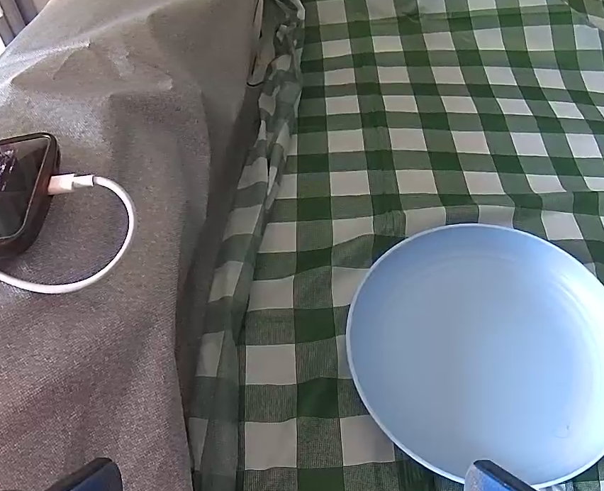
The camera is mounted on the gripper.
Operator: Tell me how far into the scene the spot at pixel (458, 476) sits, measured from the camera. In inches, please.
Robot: Roughly 10.3 inches.
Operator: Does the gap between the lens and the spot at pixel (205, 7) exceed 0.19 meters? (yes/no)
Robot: Yes.
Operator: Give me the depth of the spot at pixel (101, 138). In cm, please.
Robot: Roughly 28.5 centimeters.
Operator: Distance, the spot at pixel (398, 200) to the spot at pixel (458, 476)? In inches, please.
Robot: Roughly 9.2 inches.
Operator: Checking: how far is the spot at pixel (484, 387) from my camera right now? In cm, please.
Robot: Roughly 31.1 centimeters.
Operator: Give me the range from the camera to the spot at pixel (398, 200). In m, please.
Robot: Roughly 0.428 meters.
